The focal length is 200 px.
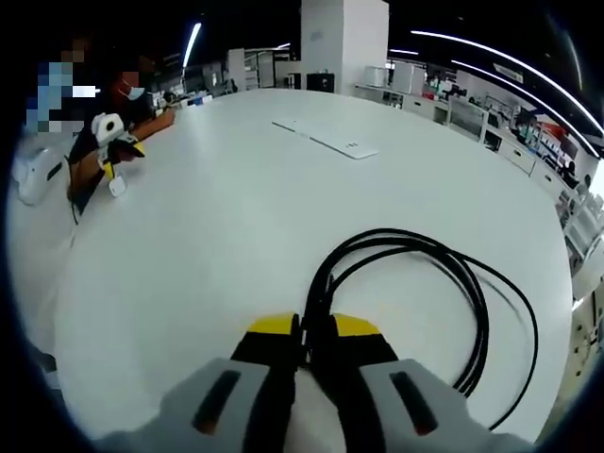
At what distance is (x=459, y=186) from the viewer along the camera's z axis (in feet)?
0.810

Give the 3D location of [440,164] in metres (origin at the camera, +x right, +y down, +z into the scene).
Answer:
(0.230, -0.118, 0.297)

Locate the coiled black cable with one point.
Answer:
(416, 274)

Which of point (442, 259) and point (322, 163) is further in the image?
point (322, 163)

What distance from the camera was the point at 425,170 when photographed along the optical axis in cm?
27.5

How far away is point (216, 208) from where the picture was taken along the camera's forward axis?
0.206 metres

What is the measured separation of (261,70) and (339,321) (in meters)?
7.398

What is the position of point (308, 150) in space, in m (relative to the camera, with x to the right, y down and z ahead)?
(-0.010, -0.131, 0.312)

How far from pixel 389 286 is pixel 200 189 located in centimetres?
25.4

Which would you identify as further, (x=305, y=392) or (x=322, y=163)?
(x=322, y=163)

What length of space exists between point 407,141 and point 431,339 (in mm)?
400

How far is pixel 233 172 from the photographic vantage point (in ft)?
0.869

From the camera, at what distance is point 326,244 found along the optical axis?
168 millimetres

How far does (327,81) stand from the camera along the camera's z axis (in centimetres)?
230.5

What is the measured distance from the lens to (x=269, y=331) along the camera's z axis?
89mm

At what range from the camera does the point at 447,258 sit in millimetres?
146

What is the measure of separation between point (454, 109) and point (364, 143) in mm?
1914

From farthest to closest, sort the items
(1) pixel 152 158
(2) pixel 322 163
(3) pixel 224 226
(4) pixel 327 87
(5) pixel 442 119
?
(4) pixel 327 87, (5) pixel 442 119, (1) pixel 152 158, (2) pixel 322 163, (3) pixel 224 226
